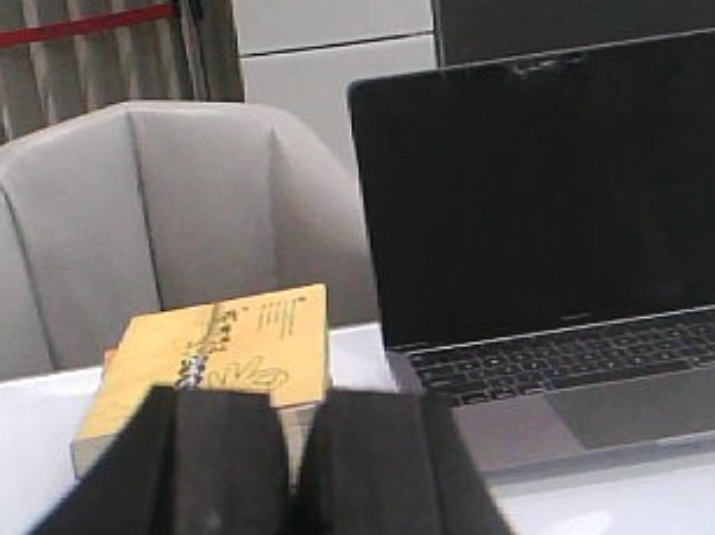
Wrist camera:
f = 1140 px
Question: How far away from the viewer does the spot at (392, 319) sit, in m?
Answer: about 0.856 metres

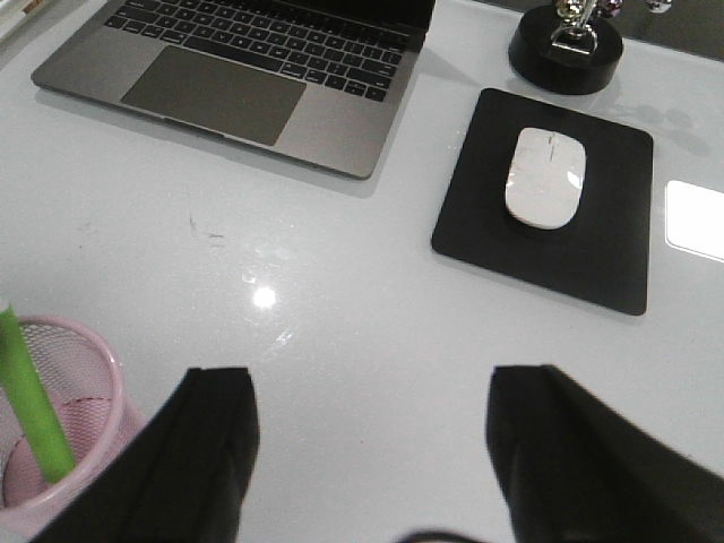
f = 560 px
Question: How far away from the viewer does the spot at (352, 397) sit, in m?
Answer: about 0.353 metres

